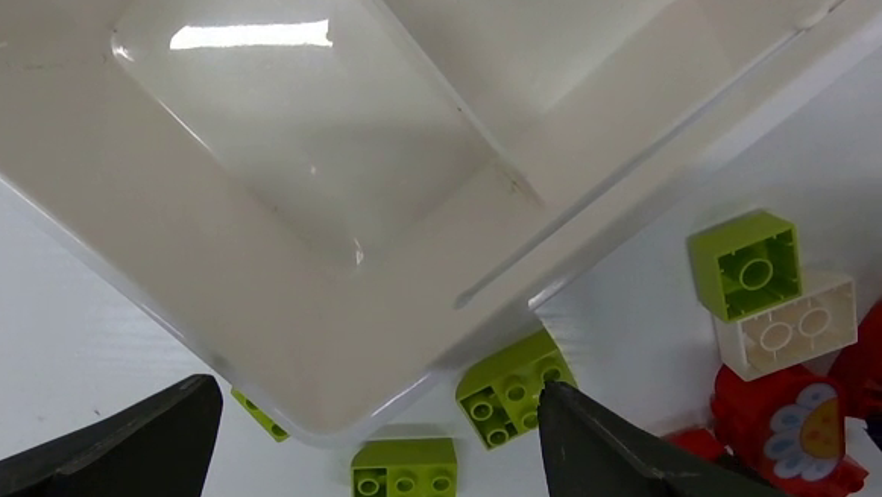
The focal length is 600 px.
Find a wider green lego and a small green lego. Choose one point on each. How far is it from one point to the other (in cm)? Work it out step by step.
Wider green lego: pixel (404, 479), depth: about 26.2 cm
Small green lego: pixel (746, 260), depth: about 22.8 cm
Difference in the image plane: about 16.0 cm
Depth difference = 26.2 - 22.8 = 3.4 cm
Total distance = sqrt(difference in the image plane^2 + depth difference^2) = sqrt(16.0^2 + 3.4^2) = 16.4 cm
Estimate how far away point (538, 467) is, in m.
0.289
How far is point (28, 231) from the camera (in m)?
0.224
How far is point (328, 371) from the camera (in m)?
0.181
